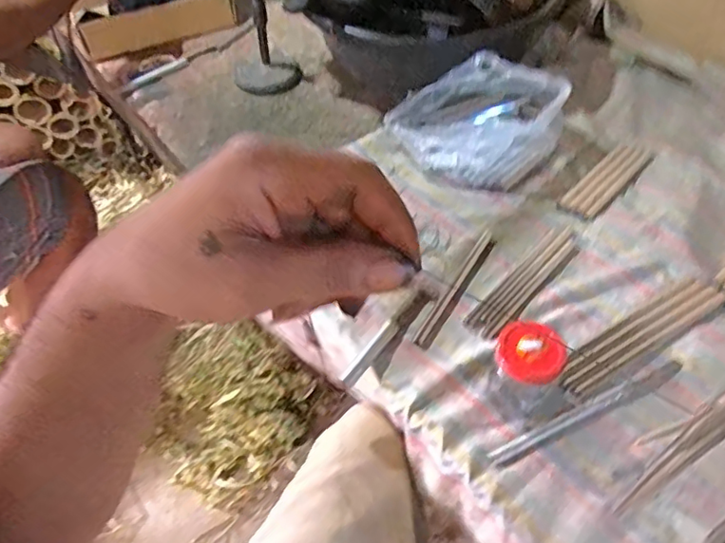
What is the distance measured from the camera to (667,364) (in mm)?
603

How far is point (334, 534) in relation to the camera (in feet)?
1.82

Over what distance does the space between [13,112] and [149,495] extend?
3.169 feet

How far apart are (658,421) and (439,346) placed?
0.24 metres

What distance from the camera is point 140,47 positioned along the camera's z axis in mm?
1079

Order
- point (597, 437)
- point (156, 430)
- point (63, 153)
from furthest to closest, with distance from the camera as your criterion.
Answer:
point (63, 153) > point (156, 430) > point (597, 437)

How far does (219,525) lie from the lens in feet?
3.46

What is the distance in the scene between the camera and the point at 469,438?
0.57 m

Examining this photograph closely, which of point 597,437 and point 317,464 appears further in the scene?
point 317,464

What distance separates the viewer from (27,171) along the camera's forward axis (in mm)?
918

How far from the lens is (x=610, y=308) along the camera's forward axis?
655mm

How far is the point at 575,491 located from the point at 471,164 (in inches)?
17.09

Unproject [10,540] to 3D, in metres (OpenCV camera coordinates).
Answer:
(-0.192, 0.148, 0.328)

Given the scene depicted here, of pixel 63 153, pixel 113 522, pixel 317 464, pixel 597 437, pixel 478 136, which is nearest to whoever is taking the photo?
pixel 597 437

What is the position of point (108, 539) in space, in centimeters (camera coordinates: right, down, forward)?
(-44.1, 46.9, 103.4)

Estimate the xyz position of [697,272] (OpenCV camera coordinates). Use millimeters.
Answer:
(401, 2, 662)

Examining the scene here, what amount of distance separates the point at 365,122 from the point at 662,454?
62.2 centimetres

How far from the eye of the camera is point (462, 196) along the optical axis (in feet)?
2.61

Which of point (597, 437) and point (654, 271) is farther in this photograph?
point (654, 271)

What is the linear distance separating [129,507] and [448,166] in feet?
2.79

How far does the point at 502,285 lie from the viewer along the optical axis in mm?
687

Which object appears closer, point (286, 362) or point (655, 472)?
point (655, 472)

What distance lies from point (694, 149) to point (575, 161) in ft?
0.58
